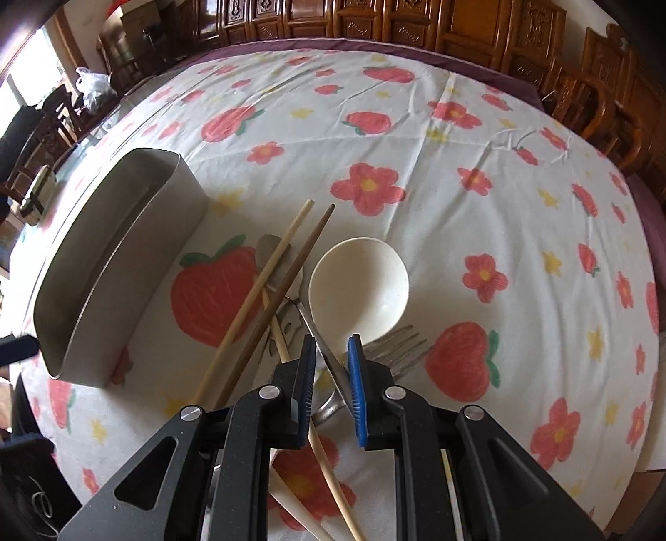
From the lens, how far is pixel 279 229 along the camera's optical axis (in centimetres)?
18.1

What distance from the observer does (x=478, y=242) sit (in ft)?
0.542

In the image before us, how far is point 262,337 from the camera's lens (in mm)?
151

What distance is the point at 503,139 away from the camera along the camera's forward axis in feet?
0.707

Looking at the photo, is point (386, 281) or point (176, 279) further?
point (176, 279)

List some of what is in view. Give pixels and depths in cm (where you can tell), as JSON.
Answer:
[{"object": "metal fork", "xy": [400, 346], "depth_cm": 14.3}, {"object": "white spoon bowl", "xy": [358, 287], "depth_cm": 14.5}, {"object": "light chopstick", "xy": [267, 275], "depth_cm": 16.5}, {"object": "tray wall", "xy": [121, 233]}, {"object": "metal handle", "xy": [321, 341]}]

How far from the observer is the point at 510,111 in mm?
246

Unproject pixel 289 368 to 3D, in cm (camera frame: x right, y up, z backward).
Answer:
(-1.6, -3.3, -9.3)

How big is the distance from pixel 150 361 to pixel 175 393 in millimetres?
34

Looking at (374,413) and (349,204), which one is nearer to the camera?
(374,413)

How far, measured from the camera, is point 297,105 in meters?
0.256

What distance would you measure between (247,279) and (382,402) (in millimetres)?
124

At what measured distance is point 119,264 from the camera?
12.9cm

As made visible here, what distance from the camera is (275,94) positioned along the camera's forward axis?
0.276 m

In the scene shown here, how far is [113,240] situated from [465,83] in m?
0.535

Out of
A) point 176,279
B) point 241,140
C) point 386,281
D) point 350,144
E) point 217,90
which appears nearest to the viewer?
point 386,281

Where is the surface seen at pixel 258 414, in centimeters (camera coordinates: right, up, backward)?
(-2.1, -3.9, -6.6)

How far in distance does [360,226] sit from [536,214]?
0.551 feet
